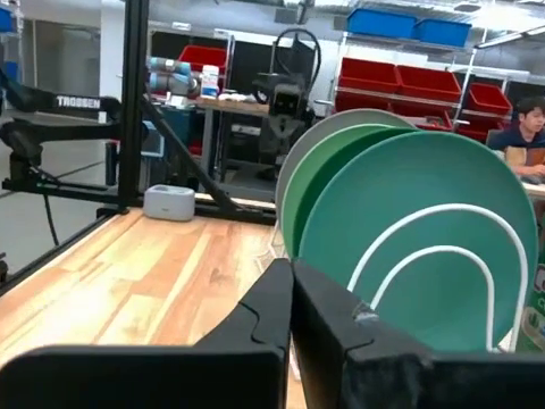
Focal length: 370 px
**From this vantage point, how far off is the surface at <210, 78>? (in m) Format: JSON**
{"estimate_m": 2.56}

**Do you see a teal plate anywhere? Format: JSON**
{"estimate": true}

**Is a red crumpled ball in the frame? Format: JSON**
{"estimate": false}

